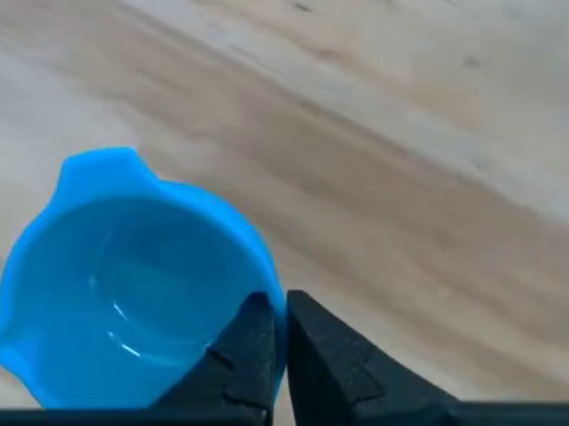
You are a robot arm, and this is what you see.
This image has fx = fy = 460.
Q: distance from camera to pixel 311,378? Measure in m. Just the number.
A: 0.075
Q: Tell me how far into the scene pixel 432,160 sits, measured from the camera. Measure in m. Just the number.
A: 0.161
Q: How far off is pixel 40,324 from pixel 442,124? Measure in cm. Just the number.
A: 13.6
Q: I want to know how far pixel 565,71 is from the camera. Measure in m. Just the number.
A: 0.153
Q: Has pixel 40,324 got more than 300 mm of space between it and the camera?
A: No
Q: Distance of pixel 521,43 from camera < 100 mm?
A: No
